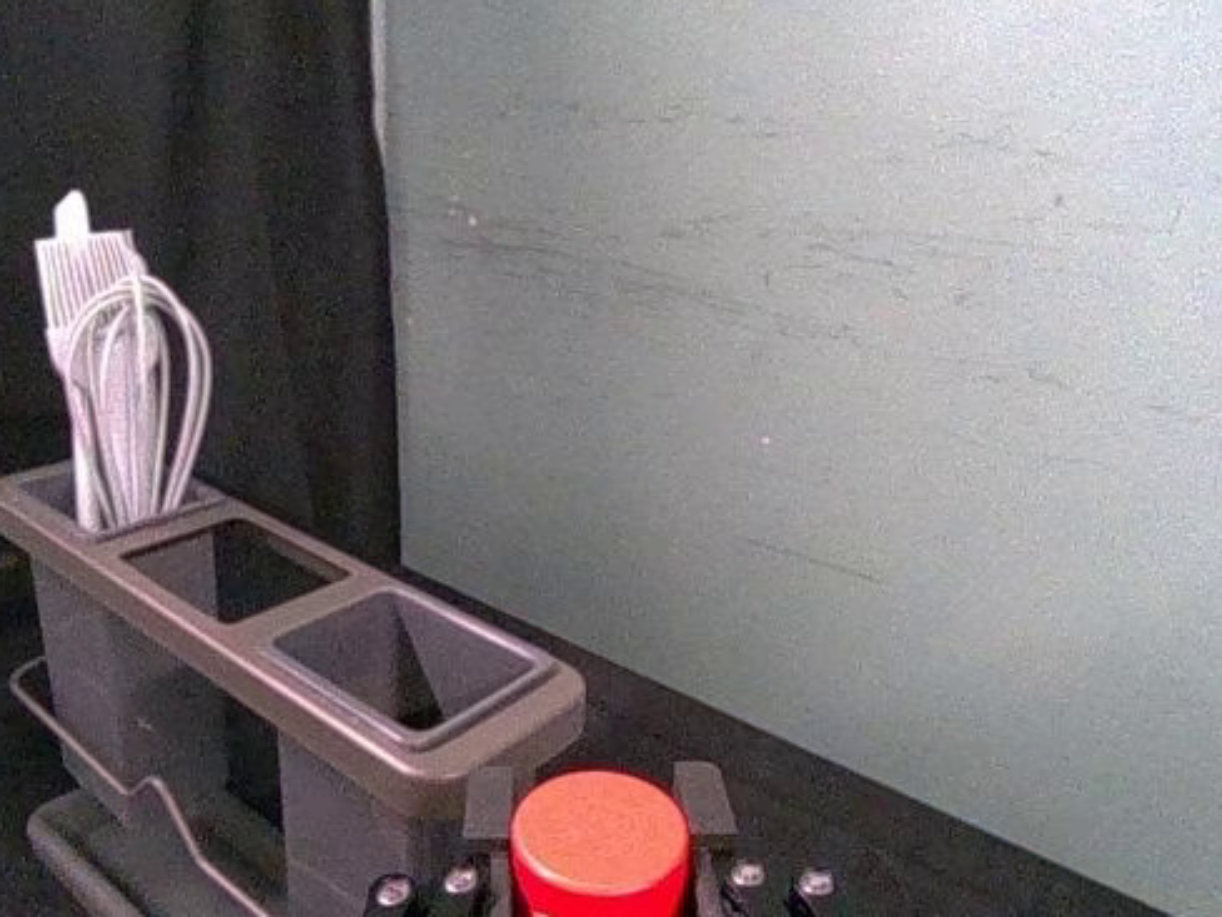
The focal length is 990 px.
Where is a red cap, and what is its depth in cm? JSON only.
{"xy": [602, 858], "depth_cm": 13.5}
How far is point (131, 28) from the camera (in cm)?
84.7
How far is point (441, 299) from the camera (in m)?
0.986
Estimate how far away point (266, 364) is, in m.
1.022
